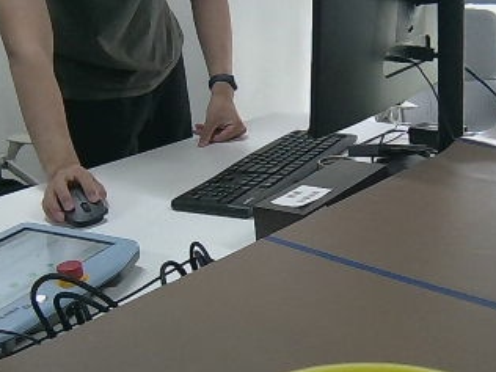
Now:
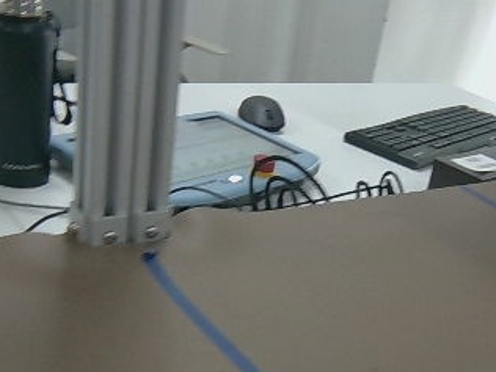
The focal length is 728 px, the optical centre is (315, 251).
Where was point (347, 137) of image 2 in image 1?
[174, 204]
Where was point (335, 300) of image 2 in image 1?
out of view
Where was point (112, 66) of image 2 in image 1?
out of view
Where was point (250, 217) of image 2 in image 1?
[20, 359]
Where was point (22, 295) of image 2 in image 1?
out of view
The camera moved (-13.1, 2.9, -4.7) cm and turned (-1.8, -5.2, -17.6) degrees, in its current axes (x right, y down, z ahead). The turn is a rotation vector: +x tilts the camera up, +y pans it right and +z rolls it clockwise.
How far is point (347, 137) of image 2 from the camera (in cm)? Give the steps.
Match in image 1: (174, 204)
Lens distortion: small
Without the rotation = (174, 204) rotated by (1.8, 5.2, 17.6) degrees = (264, 152)
Parallax in x = 264 − 347 = -83 px
Pixels from centre = 264 − 315 = -51 px
Depth = (focal length × move right − pixels from centre × move ahead) ÷ parallax = (728 × (-13.1) − (-51) × (-4.7)) ÷ (-83) = (-9536.8 − 239.7) ÷ (-83) = -9776.5 ÷ (-83) = 117.8 cm
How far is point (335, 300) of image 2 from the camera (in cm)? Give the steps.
Match in image 1: out of view, so can't triangulate
Depth by eye ≈ 52.1 cm
